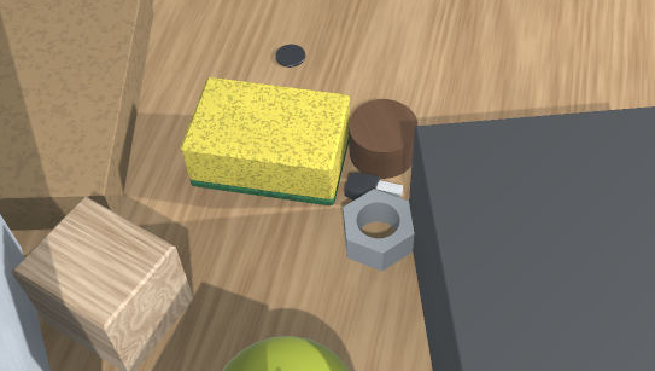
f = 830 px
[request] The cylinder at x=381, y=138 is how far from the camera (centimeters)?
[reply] About 50.0 cm
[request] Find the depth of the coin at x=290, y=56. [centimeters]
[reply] About 57.7 cm
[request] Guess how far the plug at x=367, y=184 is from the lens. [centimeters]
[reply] About 49.8 cm
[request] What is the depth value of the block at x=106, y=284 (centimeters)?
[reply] About 41.1 cm
